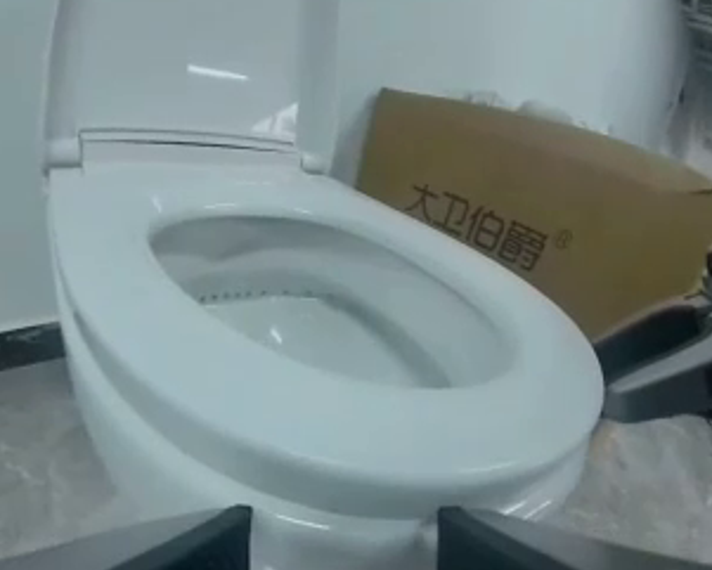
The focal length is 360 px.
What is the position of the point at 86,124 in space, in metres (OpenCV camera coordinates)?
(-0.314, -0.202, 0.354)

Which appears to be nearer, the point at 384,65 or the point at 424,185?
the point at 424,185

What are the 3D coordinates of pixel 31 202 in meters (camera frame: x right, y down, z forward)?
(-0.588, -0.174, 0.522)

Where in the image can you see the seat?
(360, 415)

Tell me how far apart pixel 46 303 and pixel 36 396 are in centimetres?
19.1

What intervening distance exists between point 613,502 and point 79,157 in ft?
3.780

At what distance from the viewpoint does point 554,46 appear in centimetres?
125.0

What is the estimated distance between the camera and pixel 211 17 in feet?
1.354

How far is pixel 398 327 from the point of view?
35.2cm

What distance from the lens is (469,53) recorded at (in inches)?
39.95

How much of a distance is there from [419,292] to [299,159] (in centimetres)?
30.8

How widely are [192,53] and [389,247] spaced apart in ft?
1.199

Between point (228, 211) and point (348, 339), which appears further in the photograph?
point (348, 339)

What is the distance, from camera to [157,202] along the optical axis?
0.776ft

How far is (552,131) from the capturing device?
576 mm

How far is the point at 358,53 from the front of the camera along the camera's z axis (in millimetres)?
816

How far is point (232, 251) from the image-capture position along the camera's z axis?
411 millimetres

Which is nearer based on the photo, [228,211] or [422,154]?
[228,211]
